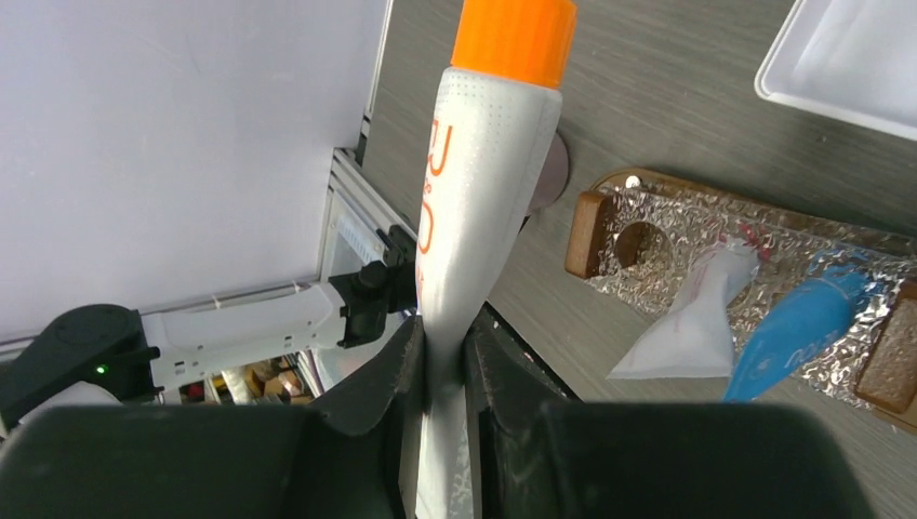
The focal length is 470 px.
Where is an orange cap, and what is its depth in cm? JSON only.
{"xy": [514, 37], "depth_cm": 10.1}
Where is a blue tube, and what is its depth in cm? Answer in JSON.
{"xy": [810, 319], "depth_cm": 19.5}
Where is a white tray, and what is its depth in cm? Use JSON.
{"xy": [838, 67], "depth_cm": 27.5}
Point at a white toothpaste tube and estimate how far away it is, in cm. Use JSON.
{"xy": [682, 350], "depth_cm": 18.6}
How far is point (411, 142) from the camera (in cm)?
63.2
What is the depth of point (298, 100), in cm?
71.4
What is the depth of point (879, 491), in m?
0.299
